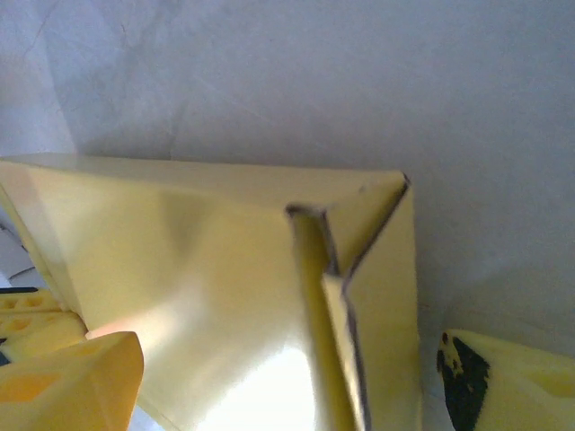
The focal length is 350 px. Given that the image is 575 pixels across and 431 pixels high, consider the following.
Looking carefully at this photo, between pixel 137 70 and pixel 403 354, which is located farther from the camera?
pixel 137 70

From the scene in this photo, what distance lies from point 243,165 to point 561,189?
0.078 meters

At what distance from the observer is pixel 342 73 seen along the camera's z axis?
0.279 feet

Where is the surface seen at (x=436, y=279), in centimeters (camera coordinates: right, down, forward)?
(4.0, 1.6, 9.2)

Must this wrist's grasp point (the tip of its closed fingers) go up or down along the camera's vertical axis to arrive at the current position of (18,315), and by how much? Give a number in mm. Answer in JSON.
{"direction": "down", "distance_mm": 21}

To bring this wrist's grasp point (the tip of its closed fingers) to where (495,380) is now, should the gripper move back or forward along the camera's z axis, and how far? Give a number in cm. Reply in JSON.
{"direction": "back", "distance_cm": 2.3}

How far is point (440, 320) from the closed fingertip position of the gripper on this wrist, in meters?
0.042

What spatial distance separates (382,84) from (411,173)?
0.072ft

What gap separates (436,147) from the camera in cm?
7.9

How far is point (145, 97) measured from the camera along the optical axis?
13.6 centimetres

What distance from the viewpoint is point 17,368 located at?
0.072 meters

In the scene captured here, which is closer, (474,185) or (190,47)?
(474,185)

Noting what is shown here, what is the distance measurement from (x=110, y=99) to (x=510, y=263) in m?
0.158

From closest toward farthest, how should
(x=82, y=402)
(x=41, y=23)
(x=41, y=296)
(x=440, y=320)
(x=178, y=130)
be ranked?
(x=82, y=402)
(x=440, y=320)
(x=178, y=130)
(x=41, y=23)
(x=41, y=296)

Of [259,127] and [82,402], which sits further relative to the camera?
[259,127]

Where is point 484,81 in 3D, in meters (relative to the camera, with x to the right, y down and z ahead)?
(0.039, -0.026, 0.068)

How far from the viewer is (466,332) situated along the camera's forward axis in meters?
0.086

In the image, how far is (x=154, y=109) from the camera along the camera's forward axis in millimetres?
135

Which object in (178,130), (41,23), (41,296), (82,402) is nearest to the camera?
(82,402)

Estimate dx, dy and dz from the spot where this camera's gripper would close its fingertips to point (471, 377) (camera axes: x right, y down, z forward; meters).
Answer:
(0.040, 0.001, -0.015)

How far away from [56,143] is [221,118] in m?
0.144

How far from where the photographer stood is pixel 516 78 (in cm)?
6.5

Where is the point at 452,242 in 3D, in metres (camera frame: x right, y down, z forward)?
(0.041, 0.006, 0.085)

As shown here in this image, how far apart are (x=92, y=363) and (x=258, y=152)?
72 mm

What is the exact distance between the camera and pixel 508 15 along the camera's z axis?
0.062 meters

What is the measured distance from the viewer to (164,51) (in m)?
0.119

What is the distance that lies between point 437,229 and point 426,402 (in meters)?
0.061
